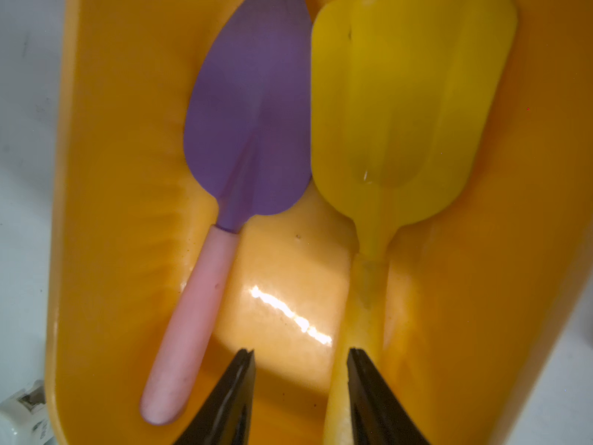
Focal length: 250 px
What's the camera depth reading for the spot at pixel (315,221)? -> 135 mm.
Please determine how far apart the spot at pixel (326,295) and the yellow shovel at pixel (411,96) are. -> 99 mm.
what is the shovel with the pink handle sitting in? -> It's in an orange-yellow bin, next to another shovel.
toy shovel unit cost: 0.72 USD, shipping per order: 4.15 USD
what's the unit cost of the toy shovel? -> 0.72 USD
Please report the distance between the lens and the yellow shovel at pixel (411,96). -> 99 mm.
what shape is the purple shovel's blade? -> It's a rounded, leaf-like shape that narrows toward the handle.
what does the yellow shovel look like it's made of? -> It looks like it's made of plastic.
